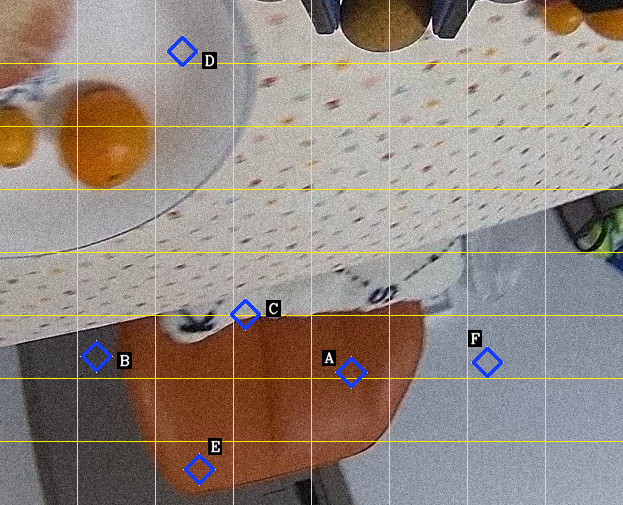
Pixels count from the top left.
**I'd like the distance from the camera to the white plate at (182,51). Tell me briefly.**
The camera is separated from the white plate at (182,51) by 212 mm.

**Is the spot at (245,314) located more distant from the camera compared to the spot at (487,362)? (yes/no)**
No.

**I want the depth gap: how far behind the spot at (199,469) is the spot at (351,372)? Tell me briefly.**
Measured from the camera, the spot at (351,372) sits behind the spot at (199,469) by 145 mm.

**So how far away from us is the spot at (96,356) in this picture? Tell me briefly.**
In camera coordinates, the spot at (96,356) has a depth of 1674 mm.

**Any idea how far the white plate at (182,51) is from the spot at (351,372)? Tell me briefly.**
The white plate at (182,51) and the spot at (351,372) are 705 mm apart.

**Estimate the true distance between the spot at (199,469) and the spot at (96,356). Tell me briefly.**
A string stretched from the spot at (199,469) to the spot at (96,356) would measure 1088 mm.

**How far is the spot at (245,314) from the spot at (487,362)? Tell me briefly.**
The spot at (245,314) and the spot at (487,362) sit about 1197 mm from each other.

